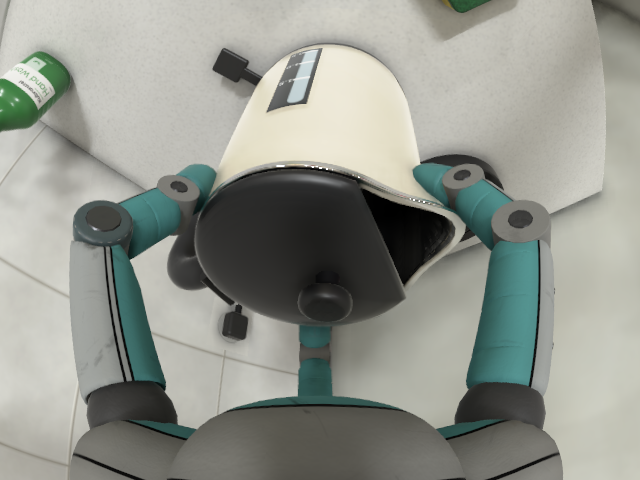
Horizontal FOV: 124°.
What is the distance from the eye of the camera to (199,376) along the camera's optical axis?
1.192ft

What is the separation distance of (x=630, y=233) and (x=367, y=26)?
0.509 metres

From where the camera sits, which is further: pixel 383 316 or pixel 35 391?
pixel 383 316

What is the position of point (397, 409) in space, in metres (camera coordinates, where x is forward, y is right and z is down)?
(0.034, 0.010, 0.023)

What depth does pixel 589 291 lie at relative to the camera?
0.320 meters

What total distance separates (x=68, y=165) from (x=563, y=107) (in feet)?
2.148

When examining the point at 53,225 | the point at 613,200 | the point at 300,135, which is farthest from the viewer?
the point at 613,200

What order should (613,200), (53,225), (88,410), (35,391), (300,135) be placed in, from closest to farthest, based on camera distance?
(88,410) < (300,135) < (35,391) < (53,225) < (613,200)

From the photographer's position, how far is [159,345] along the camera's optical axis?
0.336 m

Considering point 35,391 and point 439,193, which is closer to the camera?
point 439,193

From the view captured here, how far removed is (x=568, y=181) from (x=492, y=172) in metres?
0.173

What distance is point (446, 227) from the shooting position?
5.22 inches

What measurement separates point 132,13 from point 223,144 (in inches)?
7.61

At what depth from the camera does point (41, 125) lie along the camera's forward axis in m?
0.266

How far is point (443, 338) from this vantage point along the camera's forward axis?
0.466m

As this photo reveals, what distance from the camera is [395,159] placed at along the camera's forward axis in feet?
0.439

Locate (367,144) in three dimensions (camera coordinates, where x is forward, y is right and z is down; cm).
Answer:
(12.7, 2.1, -4.3)

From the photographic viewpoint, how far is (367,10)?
0.203 metres

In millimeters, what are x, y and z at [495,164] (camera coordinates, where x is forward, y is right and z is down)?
(340, 236, -101)

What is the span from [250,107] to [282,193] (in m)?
0.101

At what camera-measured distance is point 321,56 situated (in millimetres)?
193

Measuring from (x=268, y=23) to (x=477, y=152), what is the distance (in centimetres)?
28.4

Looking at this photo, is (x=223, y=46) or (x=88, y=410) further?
(x=223, y=46)
